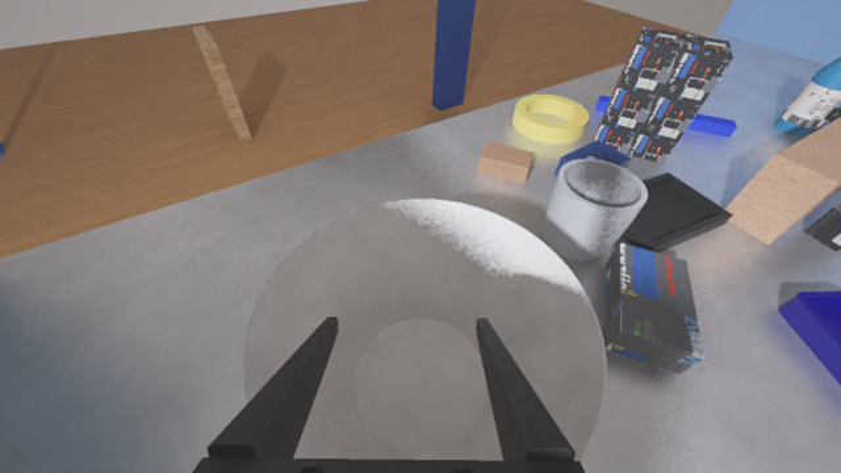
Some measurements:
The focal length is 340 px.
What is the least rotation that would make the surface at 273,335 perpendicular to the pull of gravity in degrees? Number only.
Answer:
69
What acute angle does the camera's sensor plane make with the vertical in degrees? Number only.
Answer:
47
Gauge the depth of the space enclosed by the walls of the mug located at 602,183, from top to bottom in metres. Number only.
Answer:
0.070
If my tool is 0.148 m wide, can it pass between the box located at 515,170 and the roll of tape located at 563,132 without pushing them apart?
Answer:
No
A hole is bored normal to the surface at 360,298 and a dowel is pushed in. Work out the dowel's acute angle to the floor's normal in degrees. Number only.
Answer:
62
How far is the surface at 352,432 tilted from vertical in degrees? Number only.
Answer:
29
